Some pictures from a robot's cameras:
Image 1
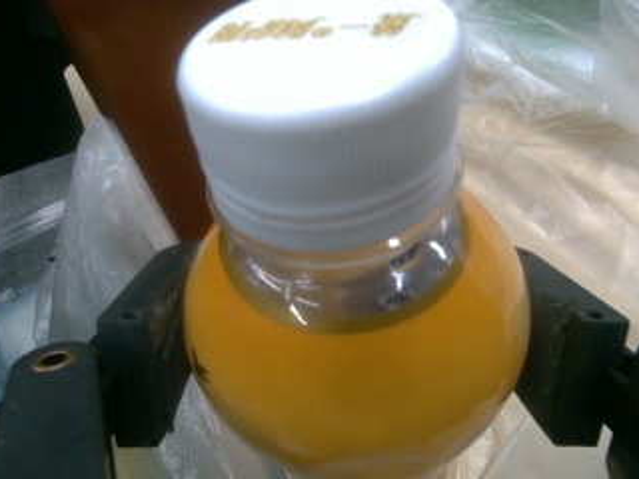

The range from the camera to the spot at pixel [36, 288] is 34.0 cm.
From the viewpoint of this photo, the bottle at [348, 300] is 6.3 cm away.
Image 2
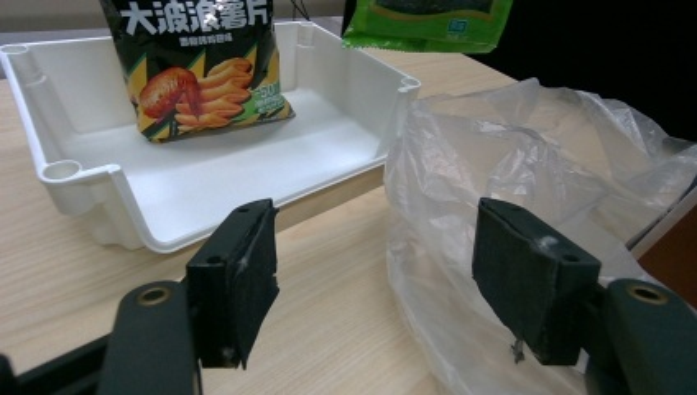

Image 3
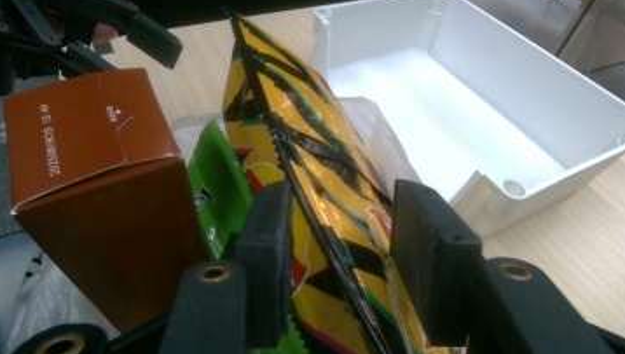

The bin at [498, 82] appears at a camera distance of 44.7 cm.
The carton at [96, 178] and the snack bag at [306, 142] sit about 6.5 cm from each other.
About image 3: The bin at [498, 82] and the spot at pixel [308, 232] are 41.4 cm apart.
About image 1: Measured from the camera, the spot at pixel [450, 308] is 6.7 cm away.
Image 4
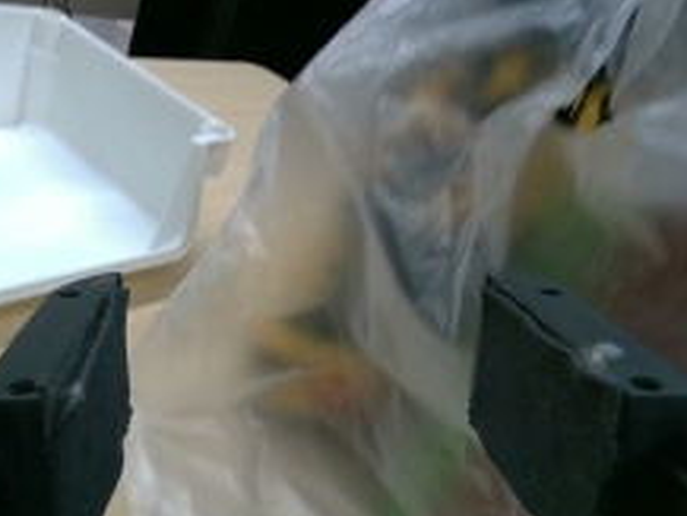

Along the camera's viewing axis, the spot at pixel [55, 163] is 43.6 cm out.
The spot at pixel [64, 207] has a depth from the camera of 39.6 cm.
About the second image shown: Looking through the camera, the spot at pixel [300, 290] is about 24.4 cm away.
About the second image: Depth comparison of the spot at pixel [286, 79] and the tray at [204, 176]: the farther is the spot at pixel [286, 79].
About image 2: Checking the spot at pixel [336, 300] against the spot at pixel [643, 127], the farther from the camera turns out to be the spot at pixel [643, 127].
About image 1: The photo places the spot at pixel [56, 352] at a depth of 6.4 cm.
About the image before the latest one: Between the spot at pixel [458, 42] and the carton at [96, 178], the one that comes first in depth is the carton at [96, 178].
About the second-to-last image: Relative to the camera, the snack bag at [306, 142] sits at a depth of 12.9 cm.
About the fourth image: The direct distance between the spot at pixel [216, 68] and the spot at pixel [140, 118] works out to 35.9 cm.
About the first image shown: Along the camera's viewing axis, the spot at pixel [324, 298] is 6.3 cm out.
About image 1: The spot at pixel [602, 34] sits 17.6 cm from the camera.
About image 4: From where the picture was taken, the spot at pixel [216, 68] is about 74.9 cm away.
